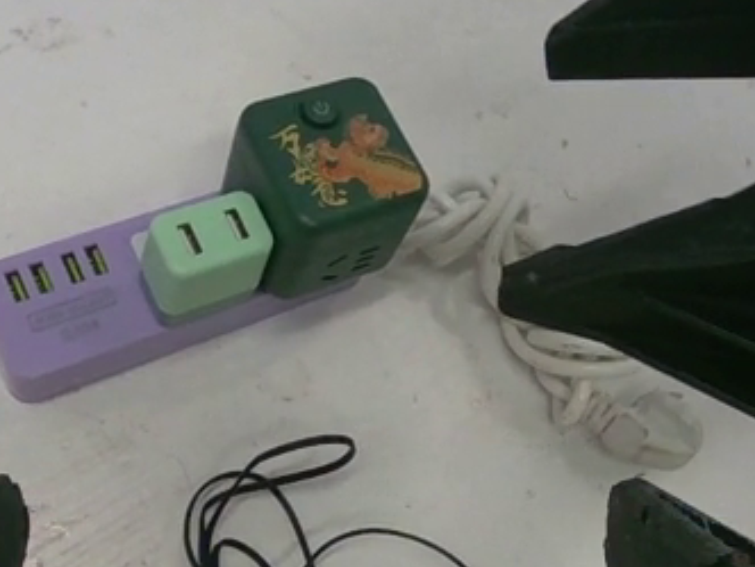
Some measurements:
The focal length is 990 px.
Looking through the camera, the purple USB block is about 14 in away.
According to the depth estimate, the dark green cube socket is 14 in from the camera.
